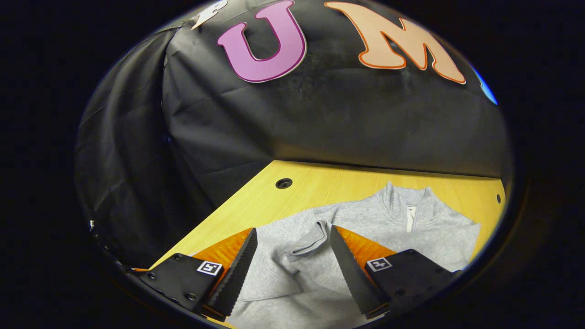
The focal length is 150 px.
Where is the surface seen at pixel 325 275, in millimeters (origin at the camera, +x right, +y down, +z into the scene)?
(52, 199, 173)

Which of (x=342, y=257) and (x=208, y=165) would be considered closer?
(x=342, y=257)

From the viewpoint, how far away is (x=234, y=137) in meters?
0.477

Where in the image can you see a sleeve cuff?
(311, 239)

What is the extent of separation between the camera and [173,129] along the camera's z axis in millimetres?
447

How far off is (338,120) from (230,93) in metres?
0.327

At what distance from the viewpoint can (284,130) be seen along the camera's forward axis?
1.434 feet

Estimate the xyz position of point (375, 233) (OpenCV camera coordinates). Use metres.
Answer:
(0.151, 0.136, 0.213)

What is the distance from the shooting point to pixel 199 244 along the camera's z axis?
0.263m

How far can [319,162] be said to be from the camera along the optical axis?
478 mm

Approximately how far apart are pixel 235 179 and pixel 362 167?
1.595ft

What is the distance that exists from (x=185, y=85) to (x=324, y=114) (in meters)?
0.464

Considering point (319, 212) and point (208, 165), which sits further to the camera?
point (208, 165)

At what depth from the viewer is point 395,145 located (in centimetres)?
30.6

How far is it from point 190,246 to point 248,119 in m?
0.456

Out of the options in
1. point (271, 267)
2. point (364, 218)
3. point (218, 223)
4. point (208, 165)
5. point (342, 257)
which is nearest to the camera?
point (342, 257)

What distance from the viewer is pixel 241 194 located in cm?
42.2

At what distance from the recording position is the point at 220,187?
617 millimetres

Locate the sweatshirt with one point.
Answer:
[374, 228]
